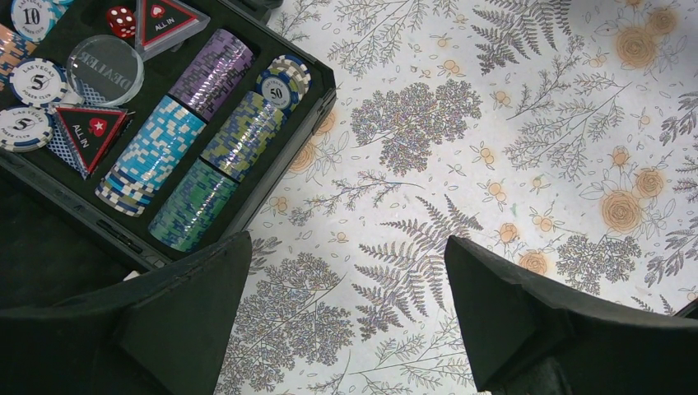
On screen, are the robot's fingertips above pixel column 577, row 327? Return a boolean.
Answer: True.
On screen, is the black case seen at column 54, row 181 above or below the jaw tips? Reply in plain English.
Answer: In the frame, the black case seen at column 54, row 181 is above the jaw tips.
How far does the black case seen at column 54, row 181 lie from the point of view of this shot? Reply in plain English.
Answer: 0.281 metres or so.
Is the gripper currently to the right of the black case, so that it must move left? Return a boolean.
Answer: true
